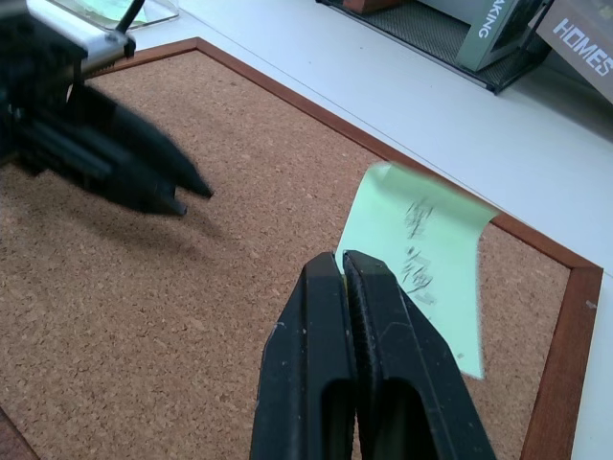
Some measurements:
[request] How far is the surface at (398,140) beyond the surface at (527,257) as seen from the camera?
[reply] 9.8 cm
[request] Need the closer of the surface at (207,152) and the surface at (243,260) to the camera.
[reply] the surface at (243,260)
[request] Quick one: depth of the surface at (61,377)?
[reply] 14.4 cm
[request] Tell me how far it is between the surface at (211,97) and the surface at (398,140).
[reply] 16.9 cm
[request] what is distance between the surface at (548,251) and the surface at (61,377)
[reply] 28.5 cm
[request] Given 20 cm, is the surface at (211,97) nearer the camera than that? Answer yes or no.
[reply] no
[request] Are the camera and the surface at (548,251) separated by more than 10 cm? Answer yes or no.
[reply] yes
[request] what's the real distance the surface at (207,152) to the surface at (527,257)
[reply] 22.4 cm
